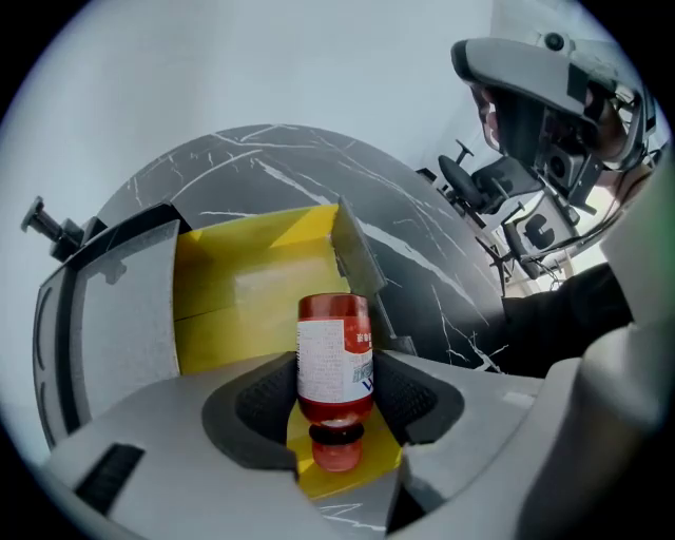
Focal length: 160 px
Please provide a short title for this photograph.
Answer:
Gripper Holding a Red Bottle
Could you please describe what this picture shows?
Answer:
A gripper holds a red bottle with a white label over an open container with a yellow interior, which rests on a dark, marble-patterned round table, with chairs and other equipment visible in the background.
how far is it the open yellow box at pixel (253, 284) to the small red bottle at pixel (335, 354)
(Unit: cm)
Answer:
It comes to 10.1 cm.
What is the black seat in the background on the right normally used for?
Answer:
Sitting
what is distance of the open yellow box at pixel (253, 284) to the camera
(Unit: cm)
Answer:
About 13.6 cm from the camera.
